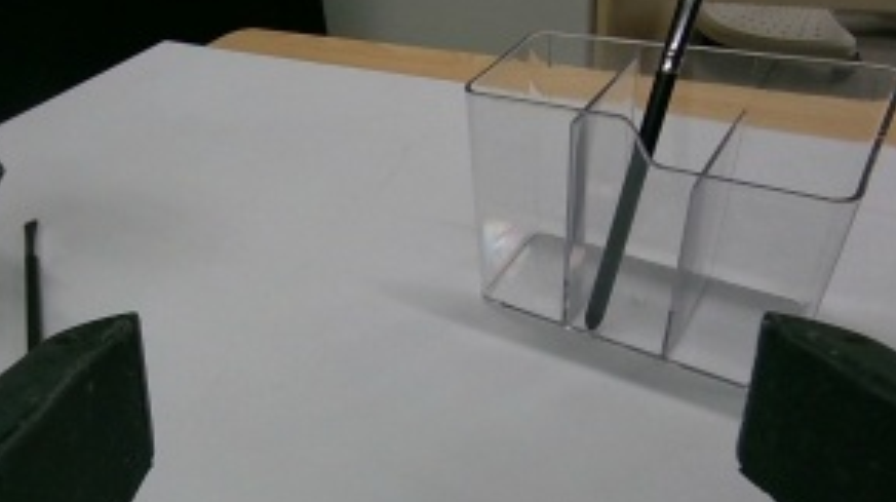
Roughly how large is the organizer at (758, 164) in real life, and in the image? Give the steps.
Actual size ≈ 12.4 cm
Edge pixels: (474, 190), (848, 228)
Apparent size = √((848 − 474)² + (228 − 190)²) = 376 px
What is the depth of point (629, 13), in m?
1.502
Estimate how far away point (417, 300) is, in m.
0.312
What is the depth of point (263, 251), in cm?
36.2
